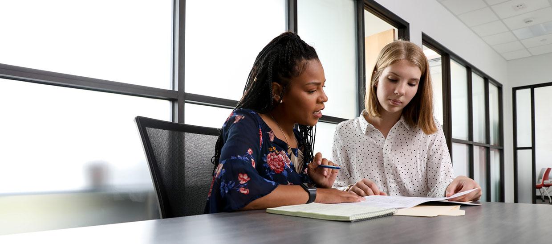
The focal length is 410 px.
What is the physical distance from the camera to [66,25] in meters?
1.58

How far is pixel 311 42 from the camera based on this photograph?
9.25ft

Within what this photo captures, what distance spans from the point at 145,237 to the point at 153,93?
1.37 metres

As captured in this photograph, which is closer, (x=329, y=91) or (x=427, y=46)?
(x=329, y=91)

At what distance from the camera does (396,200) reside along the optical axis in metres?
0.94

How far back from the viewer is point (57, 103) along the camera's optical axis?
1.53 m

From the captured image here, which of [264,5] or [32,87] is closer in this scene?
[32,87]

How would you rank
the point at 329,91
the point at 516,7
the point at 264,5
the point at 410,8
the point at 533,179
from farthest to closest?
1. the point at 533,179
2. the point at 516,7
3. the point at 410,8
4. the point at 329,91
5. the point at 264,5

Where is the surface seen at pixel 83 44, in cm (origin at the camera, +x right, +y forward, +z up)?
(-77, 162, 31)

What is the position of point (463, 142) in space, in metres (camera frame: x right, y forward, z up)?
(2.35, 5.10, -0.26)

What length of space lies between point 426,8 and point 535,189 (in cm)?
424

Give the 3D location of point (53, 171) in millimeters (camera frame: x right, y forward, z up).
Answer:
(-815, 1483, -181)

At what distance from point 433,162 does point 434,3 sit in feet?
11.6

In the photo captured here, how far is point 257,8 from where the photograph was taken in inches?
95.3

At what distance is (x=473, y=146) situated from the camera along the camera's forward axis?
5.50 metres

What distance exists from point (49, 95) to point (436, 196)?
1.42 m

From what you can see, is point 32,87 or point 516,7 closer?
point 32,87

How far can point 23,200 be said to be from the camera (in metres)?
1.39

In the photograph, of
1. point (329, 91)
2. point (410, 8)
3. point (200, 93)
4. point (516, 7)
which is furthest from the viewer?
point (516, 7)

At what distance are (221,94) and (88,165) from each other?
0.78 meters

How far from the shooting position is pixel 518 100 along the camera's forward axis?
687cm

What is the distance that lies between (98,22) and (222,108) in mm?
737

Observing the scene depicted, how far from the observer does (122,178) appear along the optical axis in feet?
5.49
